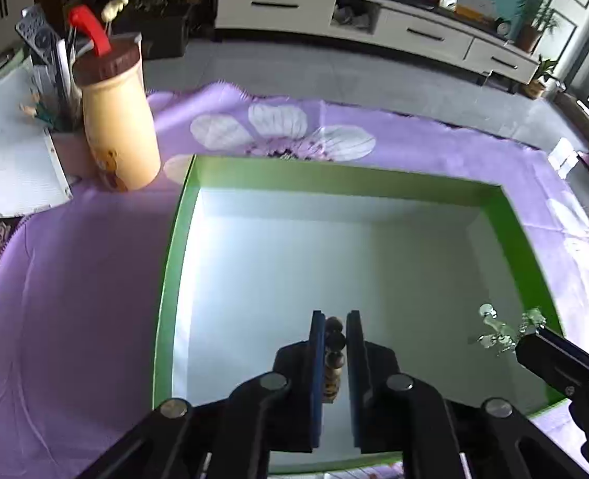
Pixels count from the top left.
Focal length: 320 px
- Depth to the point at column 279, row 252, please. (in cm) Reply in plain English.
- The depth of the point at column 279, row 252 is 27.2 centimeters.
- Distance of the point at column 421, row 407 from the lens (cm)? Reply in plain English.
- The estimated depth of the point at column 421, row 407 from the camera is 6.5 centimeters.
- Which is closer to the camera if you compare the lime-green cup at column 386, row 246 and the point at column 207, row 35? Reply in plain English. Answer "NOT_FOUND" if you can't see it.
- NOT_FOUND
- green box visible? (Y/N)
- Y
